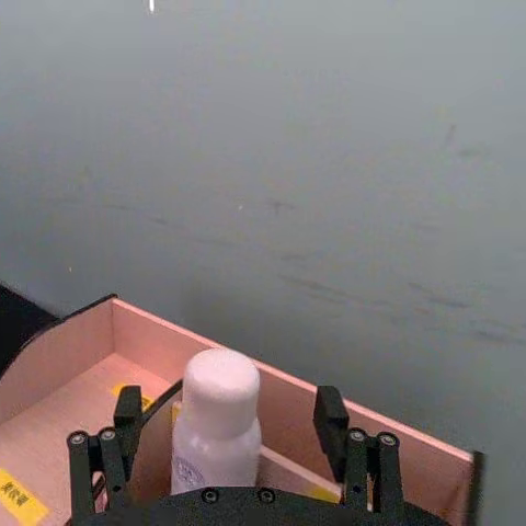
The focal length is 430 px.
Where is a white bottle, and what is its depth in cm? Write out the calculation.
Position in the image: (217, 426)
Opposite edges: (176, 421), (258, 421)
Apparent size = 258 − 176 = 82 px
Real size ≈ 3.9 cm
Distance = focal length × real size ÷ apparent size = 430 × 3.9 ÷ 82 = 20.5 cm
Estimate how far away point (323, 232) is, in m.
0.32
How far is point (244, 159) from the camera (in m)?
0.34
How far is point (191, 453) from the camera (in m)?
0.20
